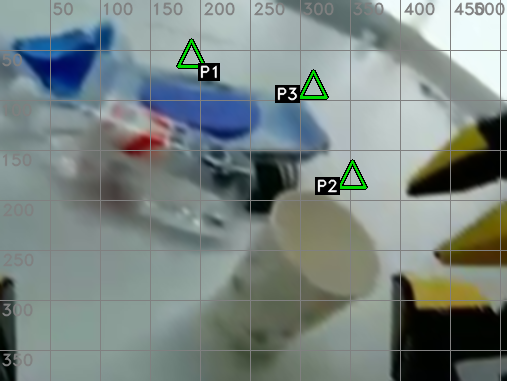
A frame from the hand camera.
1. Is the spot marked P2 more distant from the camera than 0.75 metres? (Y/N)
N
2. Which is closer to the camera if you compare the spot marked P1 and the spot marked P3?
the spot marked P1
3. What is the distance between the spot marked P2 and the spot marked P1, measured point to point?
around 0.277 metres
